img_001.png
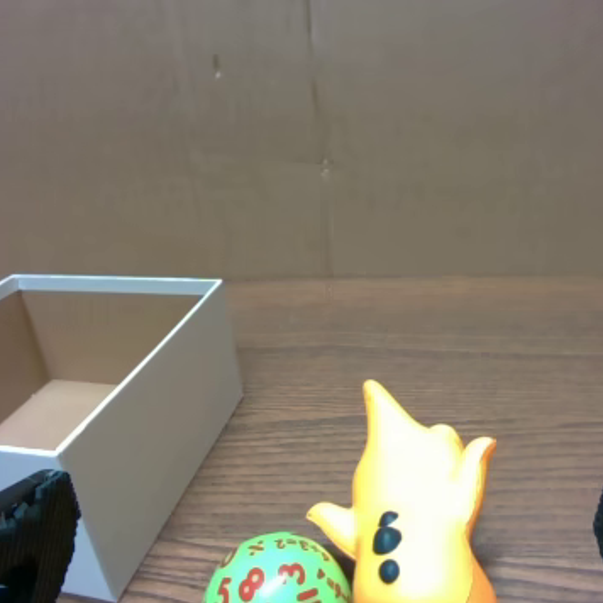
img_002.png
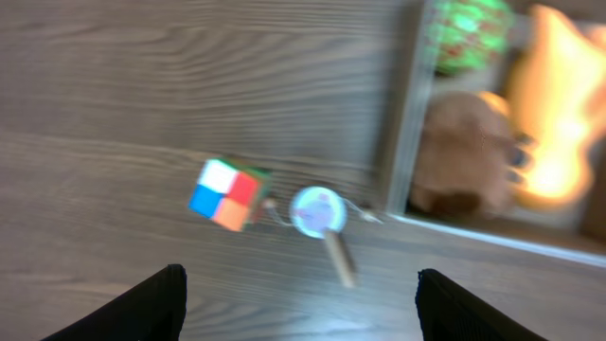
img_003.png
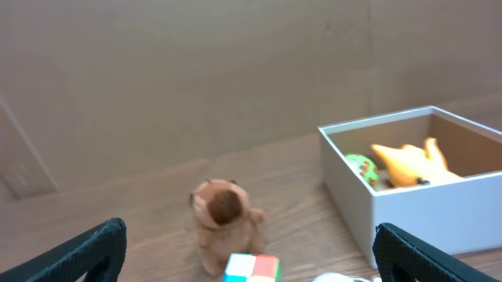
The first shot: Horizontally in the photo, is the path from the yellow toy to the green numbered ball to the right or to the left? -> left
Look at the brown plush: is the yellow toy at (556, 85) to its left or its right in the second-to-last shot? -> right
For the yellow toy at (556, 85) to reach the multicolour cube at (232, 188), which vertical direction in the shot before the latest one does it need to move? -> down
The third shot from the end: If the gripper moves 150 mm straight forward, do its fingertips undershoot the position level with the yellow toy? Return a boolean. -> false
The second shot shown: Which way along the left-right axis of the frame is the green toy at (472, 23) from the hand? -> right
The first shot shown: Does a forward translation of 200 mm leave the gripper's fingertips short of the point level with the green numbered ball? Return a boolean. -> false
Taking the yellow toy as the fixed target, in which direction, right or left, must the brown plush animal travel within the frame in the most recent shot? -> right
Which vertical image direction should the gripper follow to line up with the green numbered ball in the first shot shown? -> down
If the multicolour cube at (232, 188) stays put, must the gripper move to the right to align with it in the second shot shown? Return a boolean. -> false
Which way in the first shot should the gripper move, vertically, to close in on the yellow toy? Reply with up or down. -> down
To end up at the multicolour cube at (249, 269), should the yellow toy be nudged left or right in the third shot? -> left
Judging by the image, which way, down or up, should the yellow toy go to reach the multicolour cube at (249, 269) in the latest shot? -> down
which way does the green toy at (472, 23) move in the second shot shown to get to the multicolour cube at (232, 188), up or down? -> down
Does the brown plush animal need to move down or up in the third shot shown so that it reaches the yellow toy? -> up
